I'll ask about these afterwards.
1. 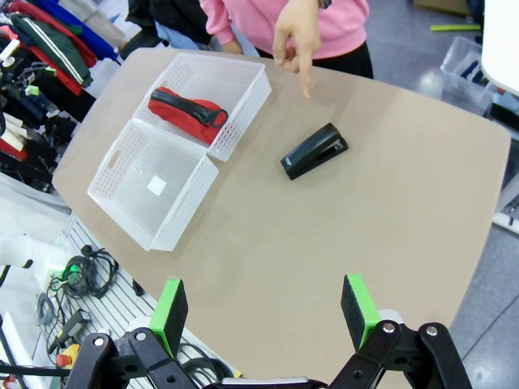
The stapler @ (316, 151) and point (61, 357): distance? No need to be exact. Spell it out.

Ninety-two centimetres.

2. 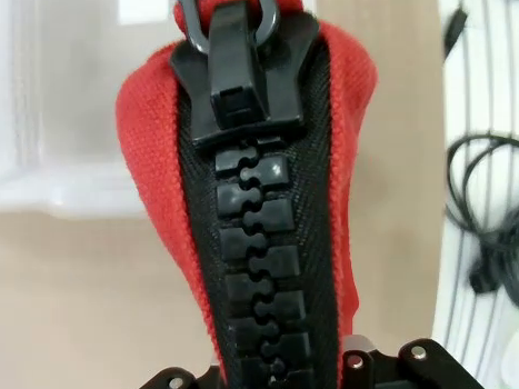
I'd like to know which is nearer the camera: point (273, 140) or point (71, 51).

Point (273, 140).

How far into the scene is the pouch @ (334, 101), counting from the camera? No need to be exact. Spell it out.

Eight centimetres.

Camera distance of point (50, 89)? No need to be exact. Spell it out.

Twenty-seven centimetres.

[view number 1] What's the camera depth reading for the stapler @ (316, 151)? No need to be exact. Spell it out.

Forty-eight centimetres.

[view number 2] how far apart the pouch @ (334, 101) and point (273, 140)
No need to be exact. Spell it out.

Two centimetres.

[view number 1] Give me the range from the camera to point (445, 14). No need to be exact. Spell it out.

One hundred fifty-three centimetres.

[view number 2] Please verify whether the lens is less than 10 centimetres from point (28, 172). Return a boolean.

False

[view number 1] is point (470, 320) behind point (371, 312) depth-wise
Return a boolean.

True

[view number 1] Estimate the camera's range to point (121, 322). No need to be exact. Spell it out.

Seventy-four centimetres.

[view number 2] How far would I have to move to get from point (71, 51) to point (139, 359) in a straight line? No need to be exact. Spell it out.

Twenty-five centimetres.

